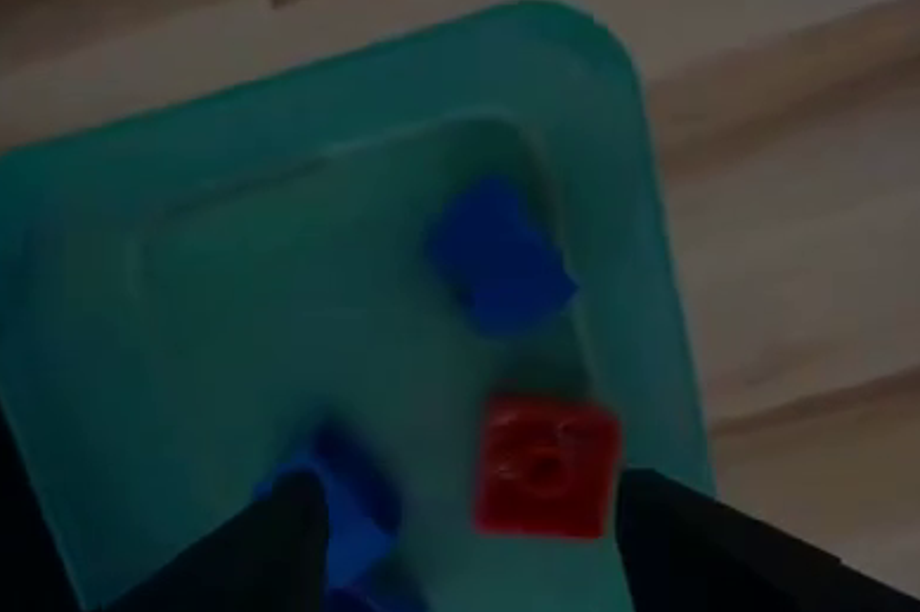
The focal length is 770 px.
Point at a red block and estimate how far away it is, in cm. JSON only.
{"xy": [547, 466], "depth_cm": 19.2}
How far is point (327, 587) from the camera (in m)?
0.196
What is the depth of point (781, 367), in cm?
20.8
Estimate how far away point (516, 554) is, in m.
0.220
